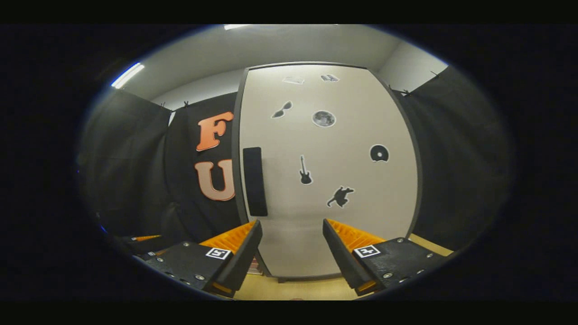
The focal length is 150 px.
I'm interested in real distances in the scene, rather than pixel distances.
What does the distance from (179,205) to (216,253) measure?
66.3cm

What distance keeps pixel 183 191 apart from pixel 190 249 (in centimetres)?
65.4

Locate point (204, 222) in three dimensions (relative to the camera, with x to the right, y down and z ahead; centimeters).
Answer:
(-40.6, 30.7, 55.4)

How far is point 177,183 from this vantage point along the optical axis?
53.7cm

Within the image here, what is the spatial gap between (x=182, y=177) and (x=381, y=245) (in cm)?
76.1

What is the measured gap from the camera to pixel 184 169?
570 millimetres

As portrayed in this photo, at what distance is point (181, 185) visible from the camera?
0.546m

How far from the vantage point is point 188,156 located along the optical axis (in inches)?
23.15

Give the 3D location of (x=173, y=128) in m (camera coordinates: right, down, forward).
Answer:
(-0.615, -0.225, 0.552)

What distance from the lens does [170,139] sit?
542 mm

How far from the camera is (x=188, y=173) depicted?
576 millimetres

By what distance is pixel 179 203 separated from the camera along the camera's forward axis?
51.3cm

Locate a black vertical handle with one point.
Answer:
(254, 181)

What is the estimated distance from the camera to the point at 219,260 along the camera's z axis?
61 millimetres
